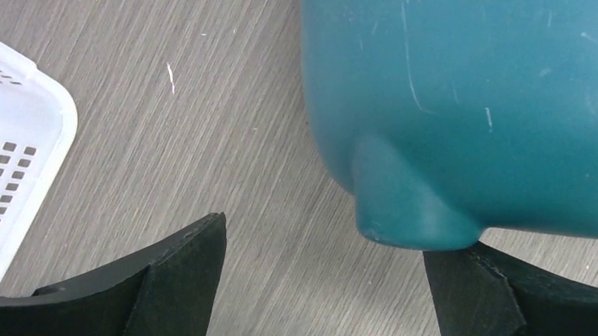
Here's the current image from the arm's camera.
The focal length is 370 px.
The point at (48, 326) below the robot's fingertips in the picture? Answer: Yes
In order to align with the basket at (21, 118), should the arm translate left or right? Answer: Left
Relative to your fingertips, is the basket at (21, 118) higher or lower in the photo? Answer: Higher
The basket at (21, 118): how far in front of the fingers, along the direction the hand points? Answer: ~126 millimeters
